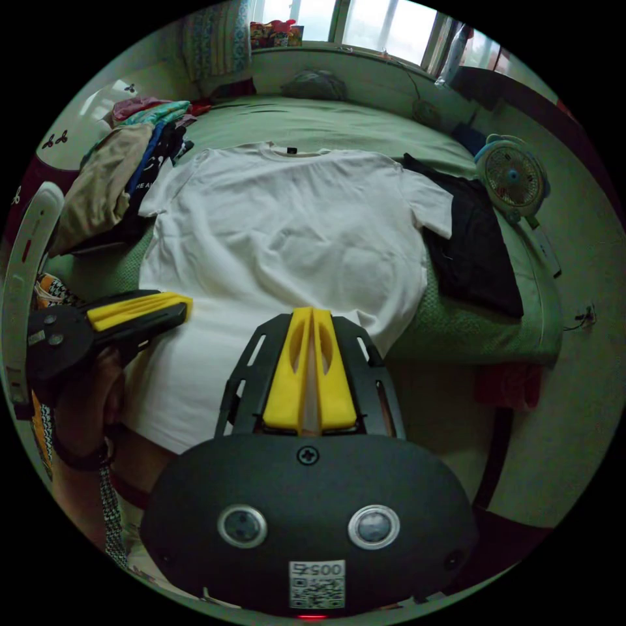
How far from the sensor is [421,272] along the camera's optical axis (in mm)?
250

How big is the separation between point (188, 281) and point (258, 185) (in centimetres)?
22.0

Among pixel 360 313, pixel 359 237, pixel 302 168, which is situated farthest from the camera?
pixel 302 168

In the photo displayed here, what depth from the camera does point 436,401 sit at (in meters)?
0.694

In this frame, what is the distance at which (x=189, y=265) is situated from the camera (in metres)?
0.241

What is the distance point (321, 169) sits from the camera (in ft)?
0.990

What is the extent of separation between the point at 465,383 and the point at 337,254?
986 millimetres

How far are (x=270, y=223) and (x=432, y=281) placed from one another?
0.885 feet

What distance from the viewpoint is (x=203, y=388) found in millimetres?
175

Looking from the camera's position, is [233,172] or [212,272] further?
[233,172]

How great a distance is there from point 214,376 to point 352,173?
1.461ft

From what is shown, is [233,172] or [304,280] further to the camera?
[233,172]

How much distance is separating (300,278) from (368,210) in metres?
0.188

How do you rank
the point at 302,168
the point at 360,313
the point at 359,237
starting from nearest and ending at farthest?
1. the point at 360,313
2. the point at 359,237
3. the point at 302,168

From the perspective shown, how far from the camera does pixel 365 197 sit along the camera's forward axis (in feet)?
0.978

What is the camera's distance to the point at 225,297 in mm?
228

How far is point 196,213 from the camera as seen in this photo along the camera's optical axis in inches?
10.43

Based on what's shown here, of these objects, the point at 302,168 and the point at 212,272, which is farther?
the point at 302,168

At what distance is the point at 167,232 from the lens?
255 millimetres

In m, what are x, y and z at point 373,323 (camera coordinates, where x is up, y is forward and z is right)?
(-0.007, 0.227, 0.075)

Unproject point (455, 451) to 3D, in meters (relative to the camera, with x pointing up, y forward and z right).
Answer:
(-0.697, 0.616, 0.733)

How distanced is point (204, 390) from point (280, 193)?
1.083 feet

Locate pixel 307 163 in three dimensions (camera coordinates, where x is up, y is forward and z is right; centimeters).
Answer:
(32.7, 30.6, -1.6)
